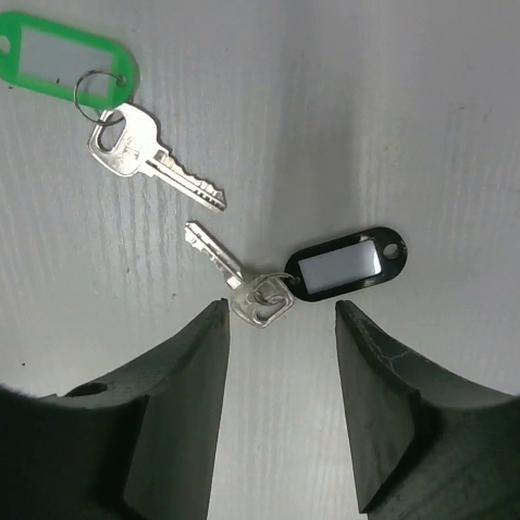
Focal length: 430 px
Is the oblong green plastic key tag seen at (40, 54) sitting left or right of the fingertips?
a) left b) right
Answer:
a
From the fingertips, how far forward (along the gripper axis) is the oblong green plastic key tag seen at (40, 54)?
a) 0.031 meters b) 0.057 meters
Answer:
b
